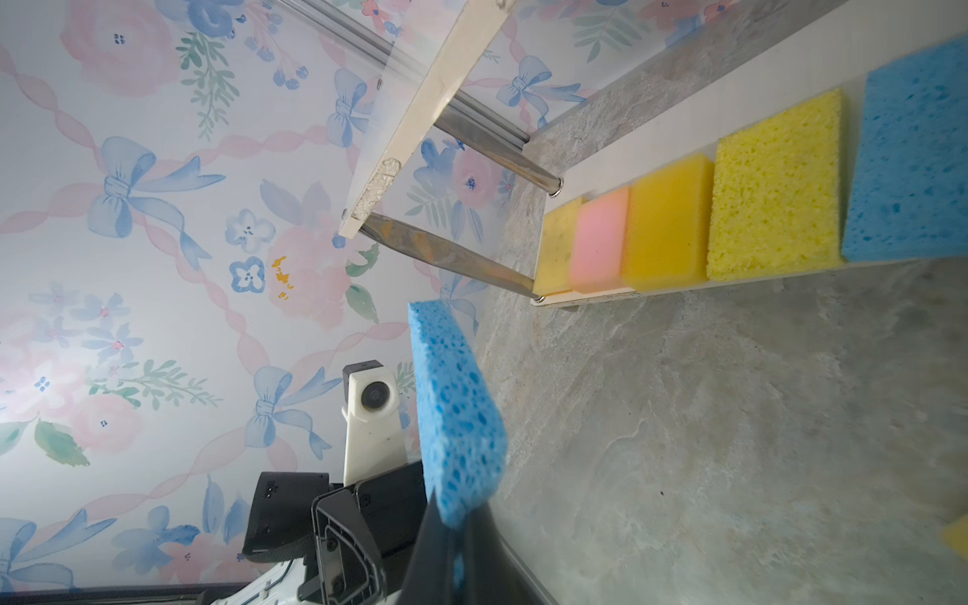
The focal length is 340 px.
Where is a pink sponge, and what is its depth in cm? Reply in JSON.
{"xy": [600, 234], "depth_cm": 37.7}
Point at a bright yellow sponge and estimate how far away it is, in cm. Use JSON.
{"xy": [774, 223], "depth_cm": 24.9}
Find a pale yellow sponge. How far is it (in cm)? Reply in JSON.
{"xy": [562, 217], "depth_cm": 45.6}
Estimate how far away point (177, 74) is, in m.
0.552
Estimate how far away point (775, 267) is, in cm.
24.4
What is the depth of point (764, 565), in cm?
26.3
